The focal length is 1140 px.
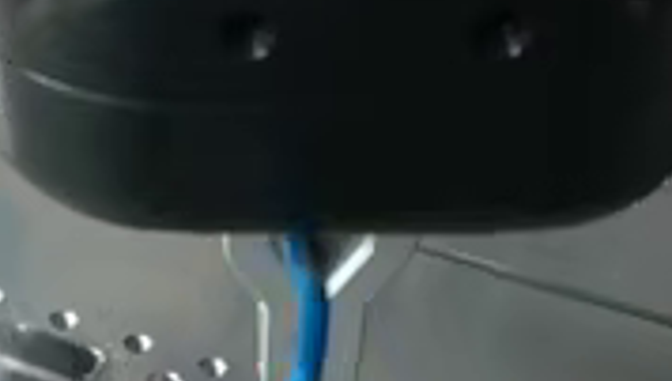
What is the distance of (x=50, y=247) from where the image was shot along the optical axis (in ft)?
0.995

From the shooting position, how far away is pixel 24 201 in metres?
0.314

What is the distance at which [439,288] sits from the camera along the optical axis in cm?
33.0

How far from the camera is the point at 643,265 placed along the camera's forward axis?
359mm

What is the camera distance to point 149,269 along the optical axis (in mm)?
306

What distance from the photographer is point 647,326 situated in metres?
0.340

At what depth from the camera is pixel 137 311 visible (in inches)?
11.59

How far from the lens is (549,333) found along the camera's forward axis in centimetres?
32.7

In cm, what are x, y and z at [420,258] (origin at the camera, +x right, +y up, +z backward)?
(2.5, -2.0, -33.7)

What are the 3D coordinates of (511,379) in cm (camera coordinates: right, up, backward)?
(4.7, -5.1, -31.0)

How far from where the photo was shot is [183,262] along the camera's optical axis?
0.312m
